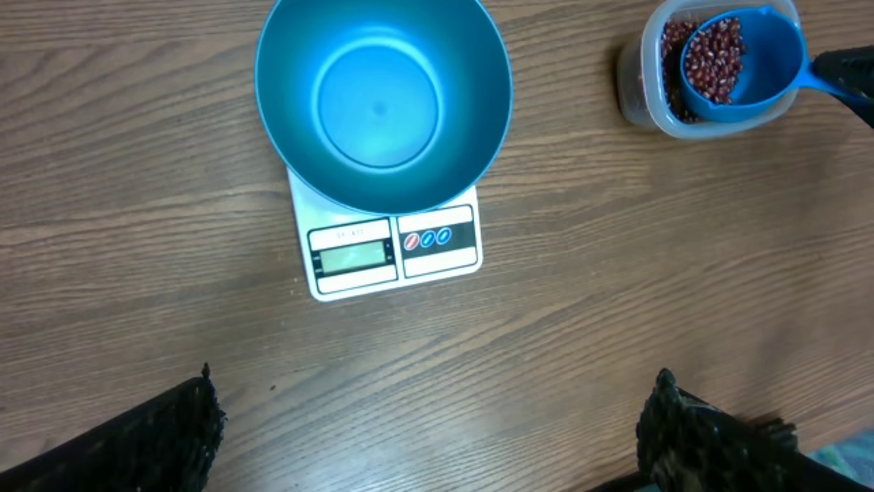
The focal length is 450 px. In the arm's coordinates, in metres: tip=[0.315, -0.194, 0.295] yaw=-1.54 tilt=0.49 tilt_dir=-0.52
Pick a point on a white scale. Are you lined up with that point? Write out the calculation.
White scale: at (372, 253)
Spot straight below the gripper: (345, 272)
Offset right in the picture ≈ 0.021 m
Offset up in the picture ≈ 0.015 m
Picture right, in the arm's axes = (cos(yaw), sin(yaw)) = (cos(-1.54), sin(-1.54)) = (0.031, -1.000)
Picture up, in the arm's axes = (-sin(yaw), cos(yaw)) = (1.000, 0.031)
Move = offset right × picture right + offset up × picture up = 0.021 × (0.031, -1.000) + 0.015 × (1.000, 0.031) = (0.016, -0.021) m
Target = tip + move = (0.315, -0.194) + (0.016, -0.021) = (0.331, -0.215) m
Distance to move = √(0.016² + (-0.021)²) = 0.026 m
Lined up (within 0.02 m)? 0.026 ≥ 0.02, so no
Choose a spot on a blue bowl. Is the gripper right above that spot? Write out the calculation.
Blue bowl: at (384, 74)
Spot straight below the gripper: (345, 272)
Offset right in the picture ≈ 0.028 m
Offset up in the picture ≈ 0.157 m
Picture right, in the arm's axes = (cos(yaw), sin(yaw)) = (cos(-1.54), sin(-1.54)) = (0.031, -1.000)
Picture up, in the arm's axes = (-sin(yaw), cos(yaw)) = (1.000, 0.031)
Move = offset right × picture right + offset up × picture up = 0.028 × (0.031, -1.000) + 0.157 × (1.000, 0.031) = (0.158, -0.023) m
Target = tip + move = (0.315, -0.194) + (0.158, -0.023) = (0.473, -0.217) m
Distance to move = √(0.158² + (-0.023)²) = 0.160 m
Lined up (within 0.02 m)? 0.160 ≥ 0.02, so no
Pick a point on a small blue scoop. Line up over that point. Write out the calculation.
Small blue scoop: at (779, 69)
Spot straight below the gripper: (345, 272)
Offset right in the picture ≈ 0.349 m
Offset up in the picture ≈ 0.173 m
Picture right, in the arm's axes = (cos(yaw), sin(yaw)) = (cos(-1.54), sin(-1.54)) = (0.031, -1.000)
Picture up, in the arm's axes = (-sin(yaw), cos(yaw)) = (1.000, 0.031)
Move = offset right × picture right + offset up × picture up = 0.349 × (0.031, -1.000) + 0.173 × (1.000, 0.031) = (0.184, -0.344) m
Target = tip + move = (0.315, -0.194) + (0.184, -0.344) = (0.499, -0.538) m
Distance to move = √(0.184² + (-0.344)²) = 0.390 m
Lined up before moving (within 0.02 m)? 0.390 ≥ 0.02, so no
